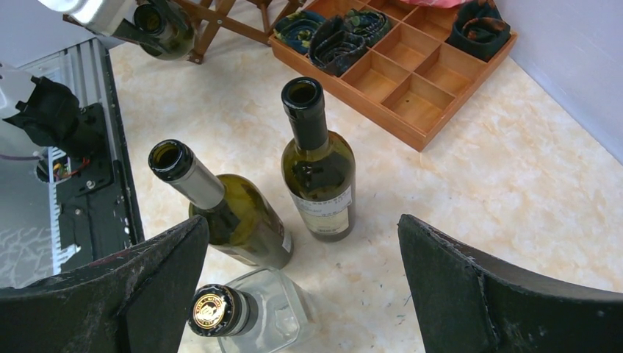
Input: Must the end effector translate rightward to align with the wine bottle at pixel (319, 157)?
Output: yes
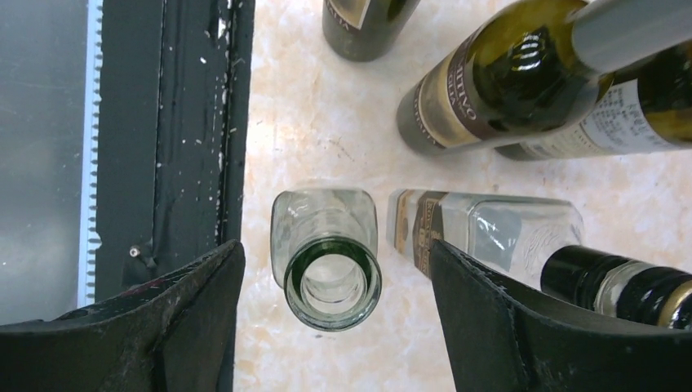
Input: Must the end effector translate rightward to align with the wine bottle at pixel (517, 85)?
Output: yes
